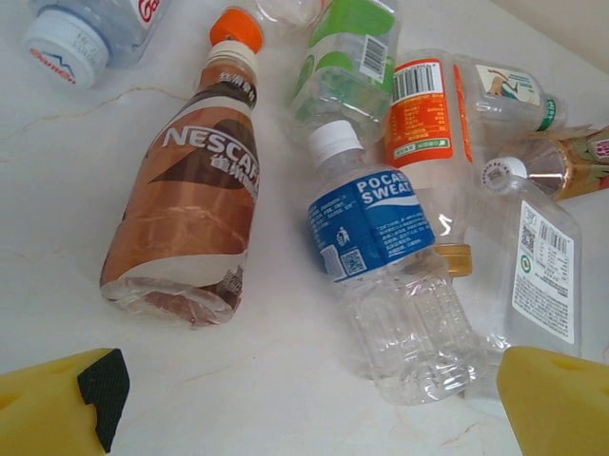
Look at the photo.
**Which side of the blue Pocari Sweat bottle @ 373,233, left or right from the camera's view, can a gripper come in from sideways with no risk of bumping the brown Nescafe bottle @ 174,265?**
right

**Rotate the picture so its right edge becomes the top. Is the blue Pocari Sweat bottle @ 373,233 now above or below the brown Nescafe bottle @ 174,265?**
above

